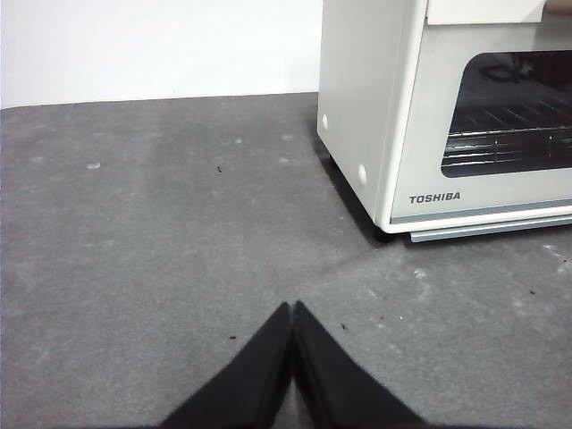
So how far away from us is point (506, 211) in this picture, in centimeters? 33.0 centimeters.
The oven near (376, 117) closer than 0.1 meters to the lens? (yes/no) No.
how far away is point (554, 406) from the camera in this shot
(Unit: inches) 8.9 inches.
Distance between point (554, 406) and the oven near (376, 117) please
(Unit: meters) 0.210 meters.
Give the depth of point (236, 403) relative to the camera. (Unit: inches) 2.8 inches.
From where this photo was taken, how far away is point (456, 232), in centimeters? 33.1 centimeters.
